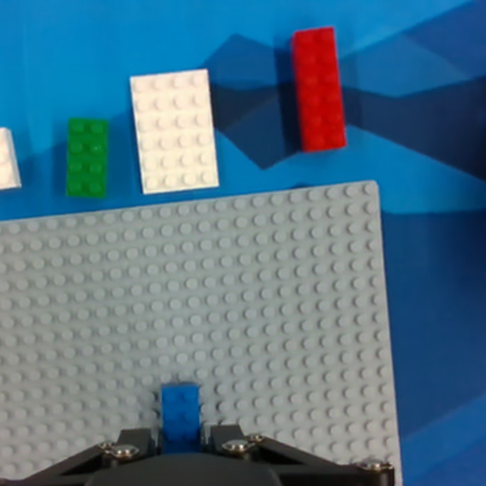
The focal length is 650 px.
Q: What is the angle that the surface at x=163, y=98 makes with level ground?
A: 0 deg
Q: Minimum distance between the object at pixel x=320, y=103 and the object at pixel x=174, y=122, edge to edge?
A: 0.034 m
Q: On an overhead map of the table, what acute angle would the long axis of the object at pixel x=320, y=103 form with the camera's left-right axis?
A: 83 deg
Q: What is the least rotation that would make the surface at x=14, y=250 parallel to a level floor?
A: 1 deg
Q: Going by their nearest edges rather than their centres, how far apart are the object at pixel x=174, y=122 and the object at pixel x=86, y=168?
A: 0.012 m
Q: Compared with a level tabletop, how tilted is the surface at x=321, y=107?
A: 4 deg
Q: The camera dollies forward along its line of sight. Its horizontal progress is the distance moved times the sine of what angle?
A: 7 deg
